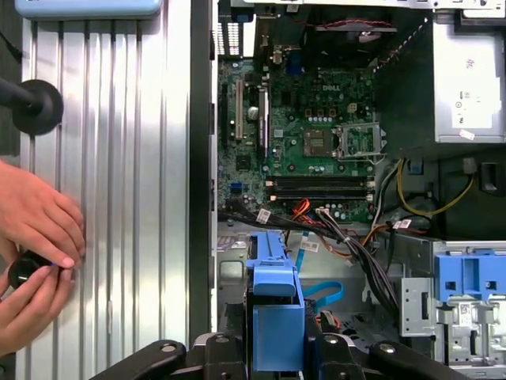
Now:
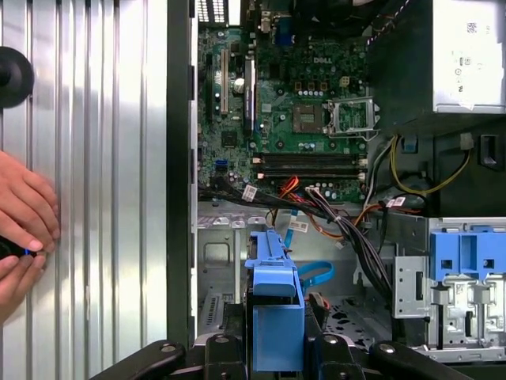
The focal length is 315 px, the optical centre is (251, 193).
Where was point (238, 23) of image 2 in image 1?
[251, 55]
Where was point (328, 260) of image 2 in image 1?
[338, 278]
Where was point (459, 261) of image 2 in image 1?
[462, 283]
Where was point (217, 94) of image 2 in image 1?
[232, 121]
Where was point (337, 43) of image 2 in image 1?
[344, 71]
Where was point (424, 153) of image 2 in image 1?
[430, 174]
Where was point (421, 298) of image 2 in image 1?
[426, 318]
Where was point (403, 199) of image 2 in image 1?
[409, 221]
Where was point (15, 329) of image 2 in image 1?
[43, 341]
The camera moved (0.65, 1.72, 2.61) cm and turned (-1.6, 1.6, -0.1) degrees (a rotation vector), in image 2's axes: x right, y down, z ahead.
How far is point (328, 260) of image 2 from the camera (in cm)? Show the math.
Same point in image 1: (338, 278)
Lens distortion: small
With the camera's turn undone = (338, 278) rotated by (1.6, -1.6, 0.1) degrees = (328, 268)
Disparity in y = 268 − 260 = 8 px, too small to triangulate
Depth by eye ≈ 46.2 cm
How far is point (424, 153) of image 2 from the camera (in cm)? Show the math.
Same point in image 1: (430, 174)
Lens distortion: small
With the camera's turn undone = (430, 174) rotated by (1.6, -1.6, 0.1) degrees = (419, 166)
Disparity in y = 166 − 153 = 13 px
Pixels from centre = 166 − 193 = -27 px
Depth = (focal length × move down − pixels from centre × move ahead) ÷ disparity = (315 × 1.72 − (-27) × 2.61) ÷ 13 = (541.8 − (-70.47)) ÷ 13 = 612.27 ÷ 13 = 47.1 cm
